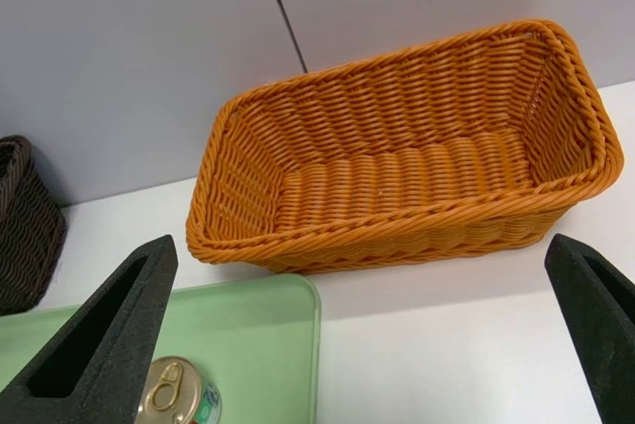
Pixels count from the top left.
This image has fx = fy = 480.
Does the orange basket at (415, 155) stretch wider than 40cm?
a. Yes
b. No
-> b.
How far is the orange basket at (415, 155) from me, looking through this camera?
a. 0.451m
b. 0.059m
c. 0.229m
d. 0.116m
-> a.
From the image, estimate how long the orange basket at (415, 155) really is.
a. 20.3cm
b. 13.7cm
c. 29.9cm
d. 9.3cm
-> c.
